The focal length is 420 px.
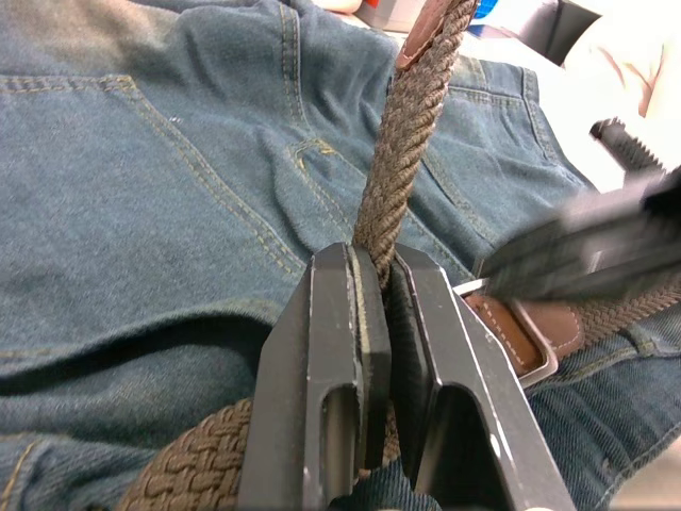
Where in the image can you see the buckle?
(509, 339)

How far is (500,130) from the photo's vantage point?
0.37 m

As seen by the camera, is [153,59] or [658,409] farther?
[153,59]

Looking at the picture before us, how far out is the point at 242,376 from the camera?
0.13 metres

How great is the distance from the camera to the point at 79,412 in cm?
11.1

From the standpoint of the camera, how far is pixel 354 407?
0.06m

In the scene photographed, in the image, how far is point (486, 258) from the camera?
0.15 m

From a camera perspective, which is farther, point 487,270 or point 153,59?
point 153,59

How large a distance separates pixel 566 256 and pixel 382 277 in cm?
8.0

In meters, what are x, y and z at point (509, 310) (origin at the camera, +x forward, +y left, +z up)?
(0.138, -0.056, -0.019)

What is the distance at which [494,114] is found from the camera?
1.233ft

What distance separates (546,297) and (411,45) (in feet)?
0.28

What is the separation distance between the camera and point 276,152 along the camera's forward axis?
0.24 m

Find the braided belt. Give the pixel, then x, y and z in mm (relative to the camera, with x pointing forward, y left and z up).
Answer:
[399,161], at (83, -12, 18)

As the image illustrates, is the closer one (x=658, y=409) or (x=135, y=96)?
(x=658, y=409)

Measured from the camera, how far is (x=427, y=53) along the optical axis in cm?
8.6

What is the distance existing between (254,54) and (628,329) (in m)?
0.25

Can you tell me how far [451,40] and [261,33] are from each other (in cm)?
21.3

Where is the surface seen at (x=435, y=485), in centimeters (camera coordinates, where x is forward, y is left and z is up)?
(6.4, -1.5, -3.6)
